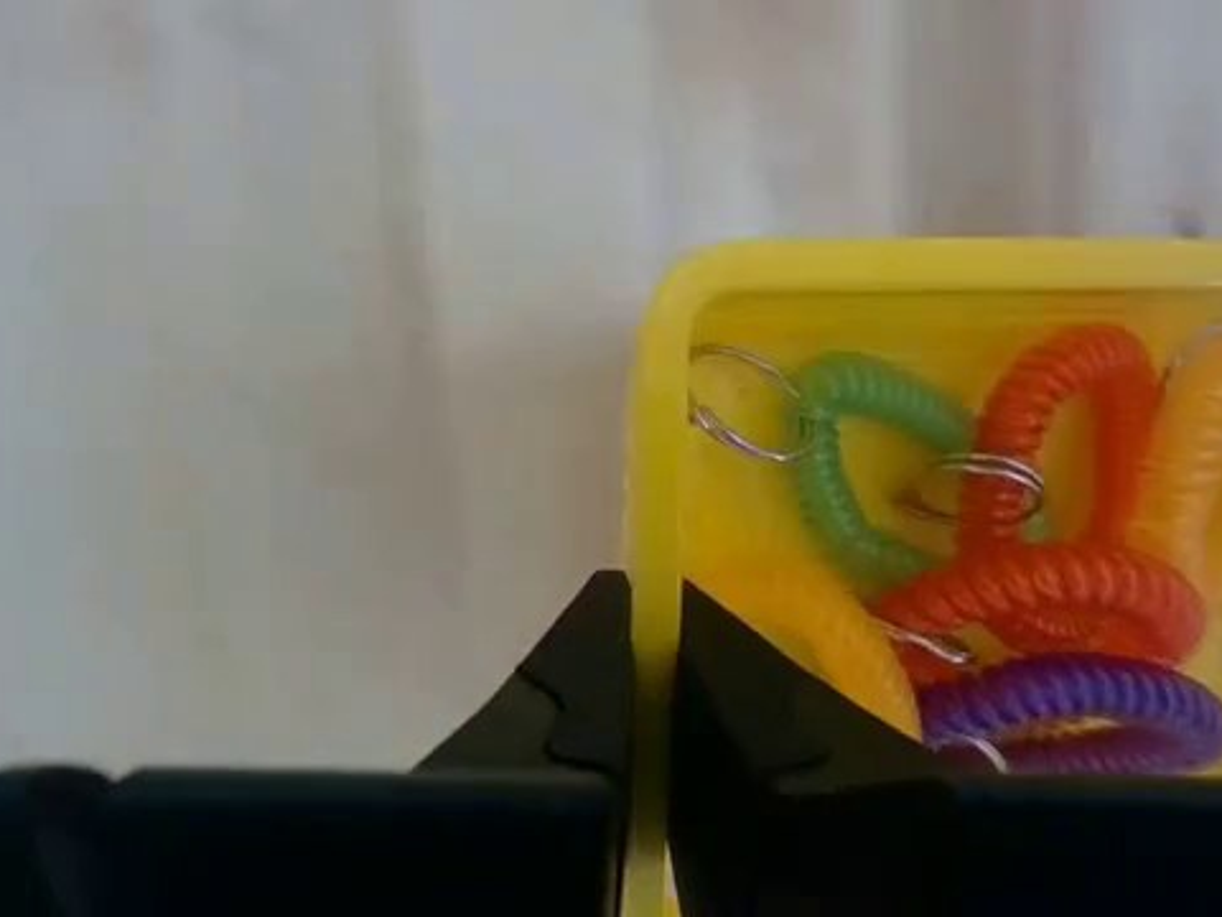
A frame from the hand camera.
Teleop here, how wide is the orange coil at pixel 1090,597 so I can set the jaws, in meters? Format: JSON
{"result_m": 0.016}
